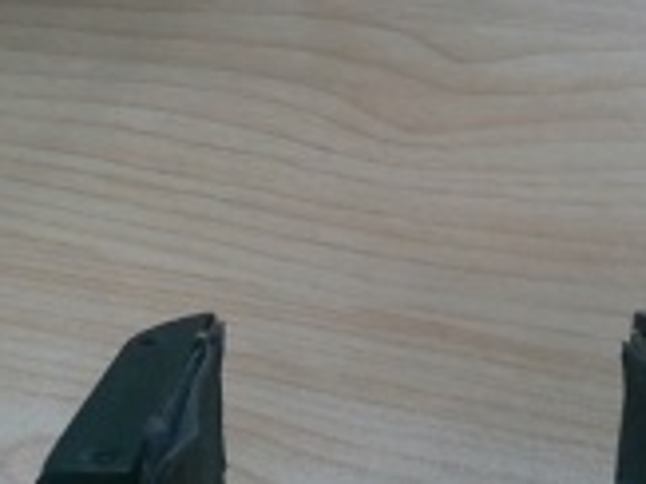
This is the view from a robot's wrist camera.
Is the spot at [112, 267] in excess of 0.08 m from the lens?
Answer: yes
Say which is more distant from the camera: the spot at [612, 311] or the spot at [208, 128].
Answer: the spot at [208, 128]
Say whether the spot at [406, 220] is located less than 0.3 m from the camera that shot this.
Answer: yes
